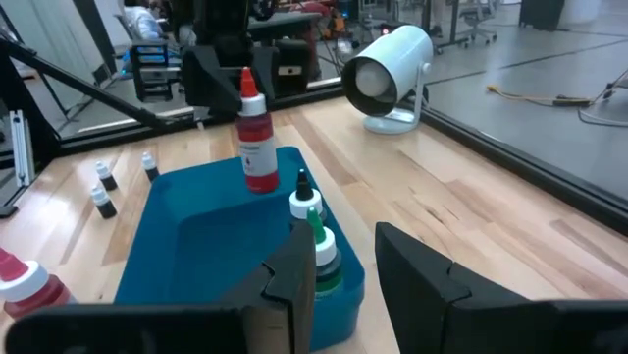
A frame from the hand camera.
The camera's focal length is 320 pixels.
Input: If someone pokes the right side of the red food coloring bottle at <253, 122> from the camera's perspective, does it slide closer or farther with respect to the pink-tipped bottle at <33, 289>?
Output: closer
Input: Which of the red food coloring bottle at <253, 122> or the pink-tipped bottle at <33, 289> could be slid left, as the camera sees it, without getting any closer to the other?
Output: the pink-tipped bottle
